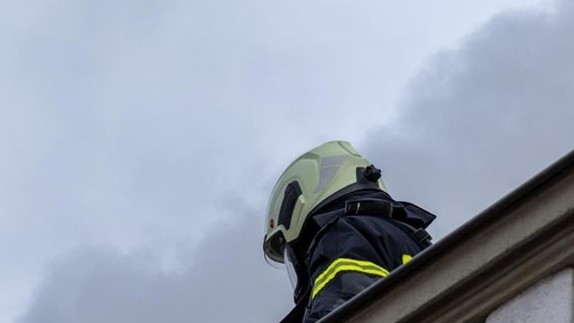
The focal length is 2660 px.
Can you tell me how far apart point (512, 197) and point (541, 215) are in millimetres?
128

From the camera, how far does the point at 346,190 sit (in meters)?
14.5

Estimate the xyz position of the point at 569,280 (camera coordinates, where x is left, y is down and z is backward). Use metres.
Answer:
(-0.89, 0.38, -8.44)

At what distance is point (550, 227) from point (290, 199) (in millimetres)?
6386

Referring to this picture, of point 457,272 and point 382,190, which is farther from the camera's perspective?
point 382,190

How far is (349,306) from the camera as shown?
29.6ft

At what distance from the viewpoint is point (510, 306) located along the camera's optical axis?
862 cm

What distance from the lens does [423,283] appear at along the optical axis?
8.87 metres

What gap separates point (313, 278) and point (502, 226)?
17.5ft

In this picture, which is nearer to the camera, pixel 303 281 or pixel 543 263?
pixel 543 263

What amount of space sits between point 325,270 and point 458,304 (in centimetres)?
481

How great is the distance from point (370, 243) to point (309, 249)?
0.79 m

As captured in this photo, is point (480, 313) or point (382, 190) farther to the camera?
point (382, 190)

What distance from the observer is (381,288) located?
352 inches

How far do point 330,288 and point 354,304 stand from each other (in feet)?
14.0

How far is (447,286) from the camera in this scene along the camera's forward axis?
28.8 feet

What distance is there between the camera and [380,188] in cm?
1473

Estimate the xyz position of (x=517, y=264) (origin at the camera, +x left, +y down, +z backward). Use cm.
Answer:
(-74, 33, -862)

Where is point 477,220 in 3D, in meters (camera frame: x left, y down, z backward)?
(-0.62, 0.19, -8.71)

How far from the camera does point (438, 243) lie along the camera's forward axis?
8748 mm

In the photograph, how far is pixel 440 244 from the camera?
345 inches
